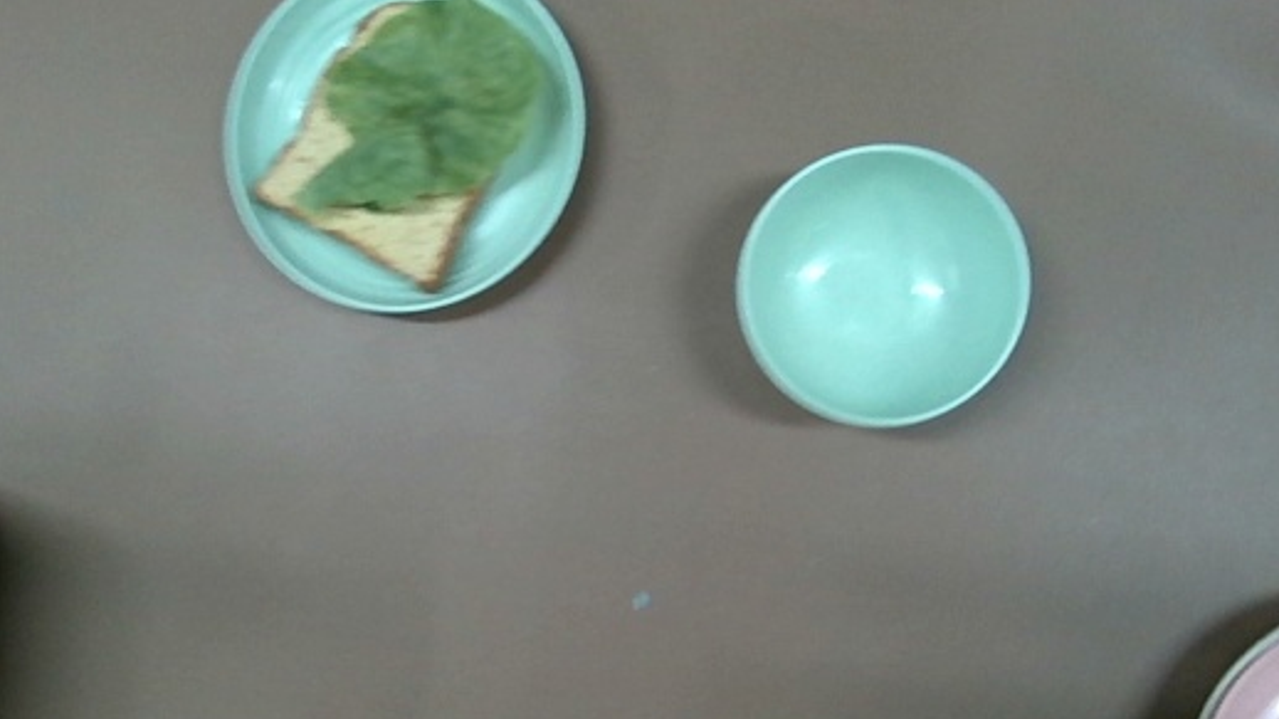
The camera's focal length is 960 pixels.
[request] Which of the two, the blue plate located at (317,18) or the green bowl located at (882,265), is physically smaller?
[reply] the green bowl
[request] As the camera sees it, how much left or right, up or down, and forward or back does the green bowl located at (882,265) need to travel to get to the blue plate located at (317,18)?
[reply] left 12.0 in, up 5.8 in, forward 1.5 in
